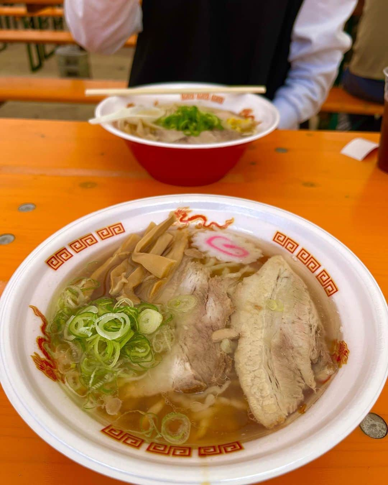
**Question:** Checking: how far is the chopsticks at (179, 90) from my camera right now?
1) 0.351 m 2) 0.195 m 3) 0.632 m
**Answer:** 3)

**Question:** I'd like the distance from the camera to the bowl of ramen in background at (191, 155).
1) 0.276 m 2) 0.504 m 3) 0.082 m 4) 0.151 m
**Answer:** 2)

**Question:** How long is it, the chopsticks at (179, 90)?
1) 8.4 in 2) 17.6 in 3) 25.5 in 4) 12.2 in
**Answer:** 1)

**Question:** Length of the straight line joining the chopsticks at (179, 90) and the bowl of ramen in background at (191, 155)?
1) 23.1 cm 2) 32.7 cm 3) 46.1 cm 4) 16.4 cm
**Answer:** 4)

